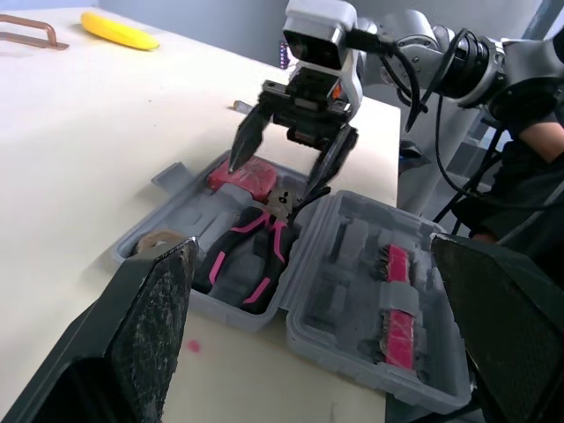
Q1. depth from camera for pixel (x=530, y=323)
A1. Looks like 6 cm.

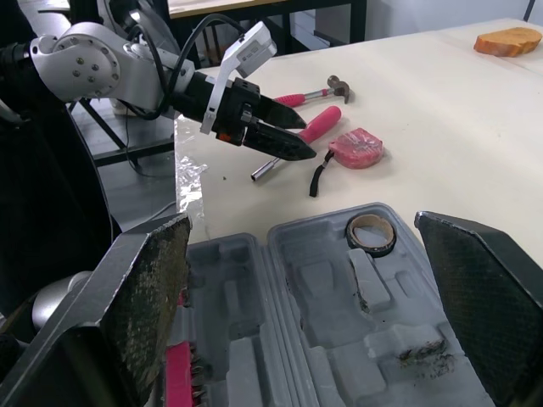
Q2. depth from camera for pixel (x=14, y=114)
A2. Looks like 30 cm.

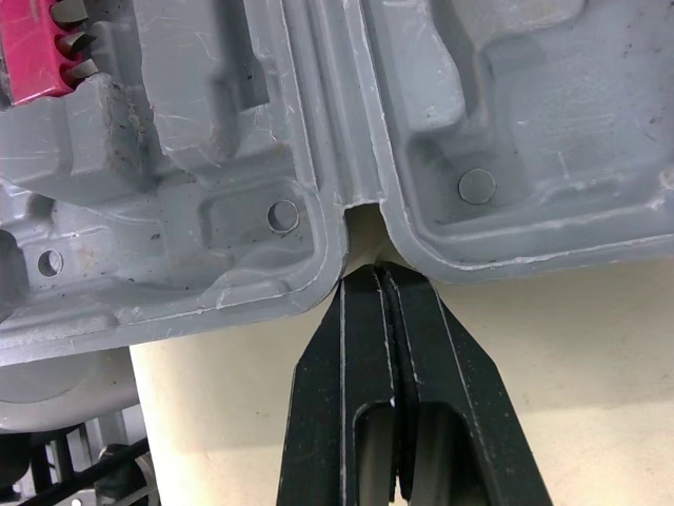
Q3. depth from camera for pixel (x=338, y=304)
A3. Looks like 8 cm.

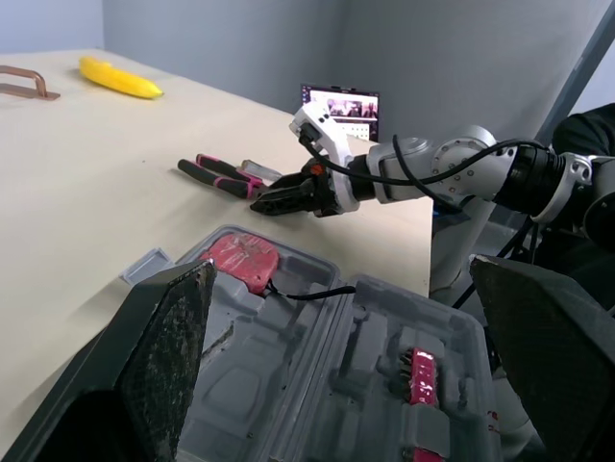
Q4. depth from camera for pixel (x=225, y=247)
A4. Looks like 32 cm.

